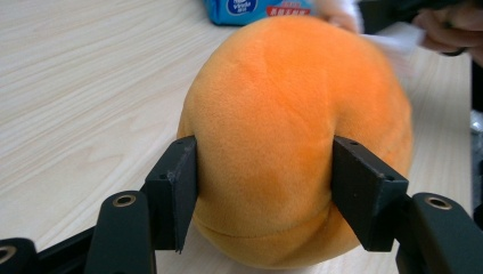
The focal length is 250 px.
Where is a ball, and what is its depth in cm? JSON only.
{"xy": [285, 142], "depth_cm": 8.1}
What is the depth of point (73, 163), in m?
0.166
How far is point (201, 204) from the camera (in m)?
0.092
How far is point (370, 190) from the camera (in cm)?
6.8
